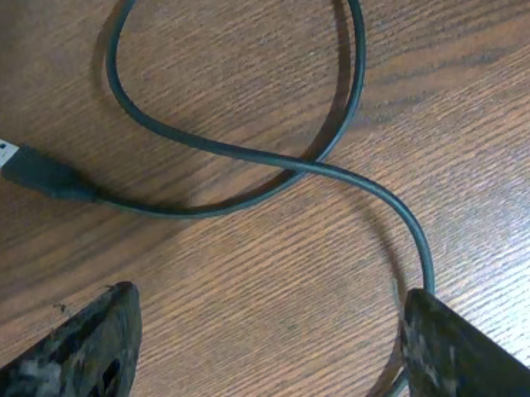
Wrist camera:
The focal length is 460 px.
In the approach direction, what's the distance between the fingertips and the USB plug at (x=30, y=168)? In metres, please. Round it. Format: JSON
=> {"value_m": 0.09}
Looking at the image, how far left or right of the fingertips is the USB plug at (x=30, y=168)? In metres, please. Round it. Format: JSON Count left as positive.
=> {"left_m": 0.10}
